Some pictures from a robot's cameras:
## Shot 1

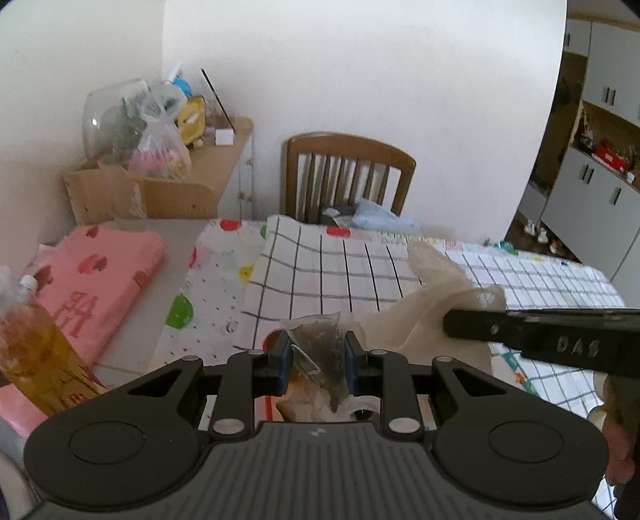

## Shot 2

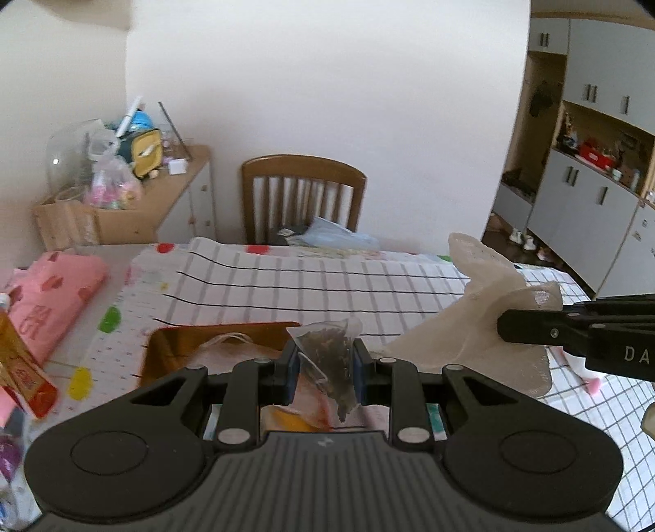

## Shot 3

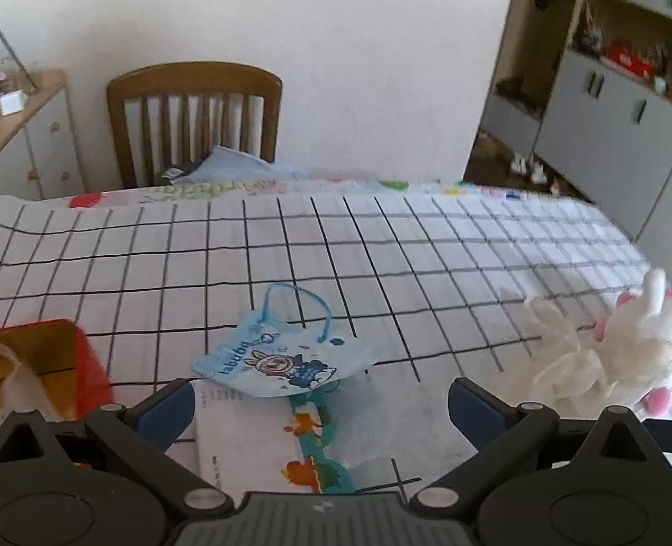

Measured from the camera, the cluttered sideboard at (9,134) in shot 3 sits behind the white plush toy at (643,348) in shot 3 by 9.3 in.
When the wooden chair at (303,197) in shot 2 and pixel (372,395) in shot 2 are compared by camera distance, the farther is the wooden chair at (303,197) in shot 2.
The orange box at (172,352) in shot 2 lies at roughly 12.9 in from the camera.
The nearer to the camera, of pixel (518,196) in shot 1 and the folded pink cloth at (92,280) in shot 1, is the folded pink cloth at (92,280) in shot 1.
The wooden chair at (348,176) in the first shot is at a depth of 42.6 in.
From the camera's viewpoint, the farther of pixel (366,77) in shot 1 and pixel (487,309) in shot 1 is pixel (366,77) in shot 1.
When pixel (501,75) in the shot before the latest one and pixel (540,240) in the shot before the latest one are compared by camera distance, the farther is pixel (540,240) in the shot before the latest one.
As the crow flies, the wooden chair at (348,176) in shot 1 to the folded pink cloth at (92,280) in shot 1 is 36.8 in.
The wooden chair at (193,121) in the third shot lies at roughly 37.3 in from the camera.
